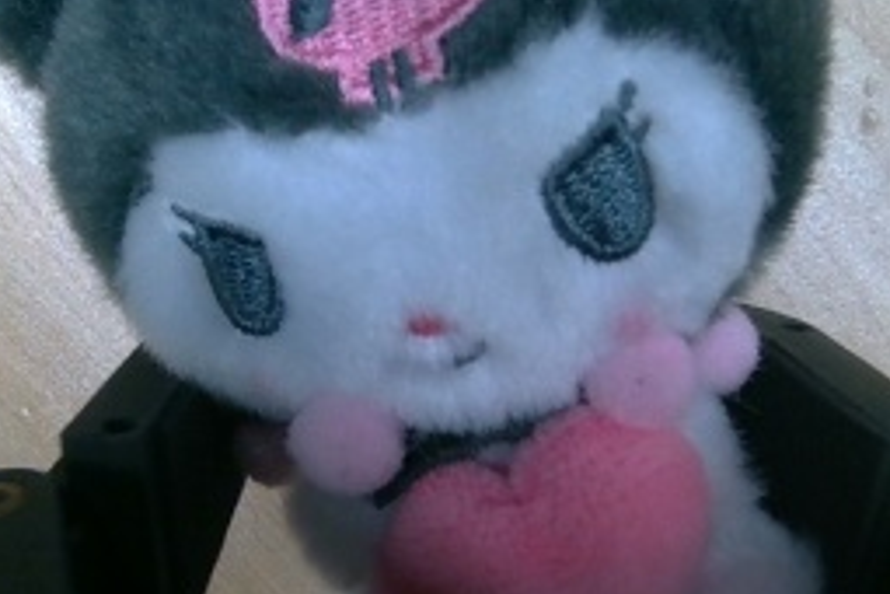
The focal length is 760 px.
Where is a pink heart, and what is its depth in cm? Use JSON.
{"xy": [542, 557], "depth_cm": 5.7}
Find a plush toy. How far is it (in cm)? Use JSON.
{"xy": [434, 124], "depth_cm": 5.0}
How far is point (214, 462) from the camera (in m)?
0.08
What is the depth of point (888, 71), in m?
0.10
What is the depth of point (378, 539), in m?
0.06
